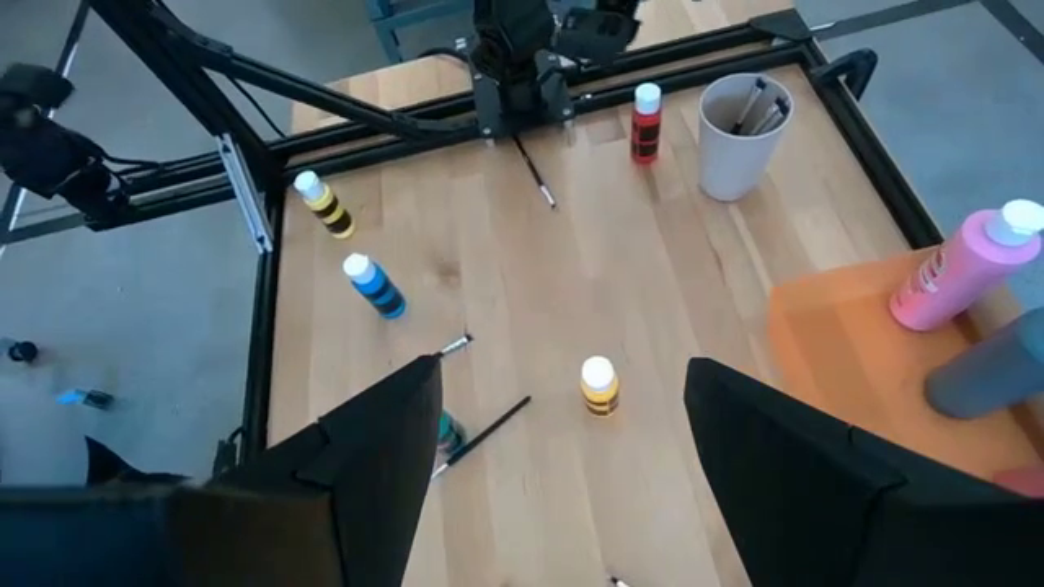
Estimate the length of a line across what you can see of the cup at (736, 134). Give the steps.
True size ~ 8.0 cm
Edges: (701, 116), (770, 152)
Apparent size = sqrt((770 - 701)**2 + (152 - 116)**2) = 78 px
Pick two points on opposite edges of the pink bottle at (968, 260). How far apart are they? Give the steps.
True size ~ 4.9 cm
Edges: (952, 239), (988, 287)
Apparent size = sqrt((988 - 952)**2 + (287 - 239)**2) = 60 px
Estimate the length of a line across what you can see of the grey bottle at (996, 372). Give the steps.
True size ~ 5.2 cm
Edges: (979, 344), (1015, 403)
Apparent size = sqrt((1015 - 979)**2 + (403 - 344)**2) = 69 px
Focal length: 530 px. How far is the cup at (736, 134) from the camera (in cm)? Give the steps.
Depth = focal length * true size / apparent size = 530 * 8.0 / 78 = 54.4 cm
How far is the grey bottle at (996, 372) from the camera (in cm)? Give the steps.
Depth = focal length * true size / apparent size = 530 * 5.2 / 69 = 39.9 cm
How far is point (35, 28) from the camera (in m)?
2.689
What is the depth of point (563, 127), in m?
0.704
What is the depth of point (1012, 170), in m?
1.469
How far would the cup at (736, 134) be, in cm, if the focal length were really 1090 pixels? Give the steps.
Depth = focal length * true size / apparent size = 1090 * 8.0 / 78 = 111.8 cm
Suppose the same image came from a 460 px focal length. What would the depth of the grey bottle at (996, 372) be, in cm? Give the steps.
Depth = focal length * true size / apparent size = 460 * 5.2 / 69 = 34.7 cm
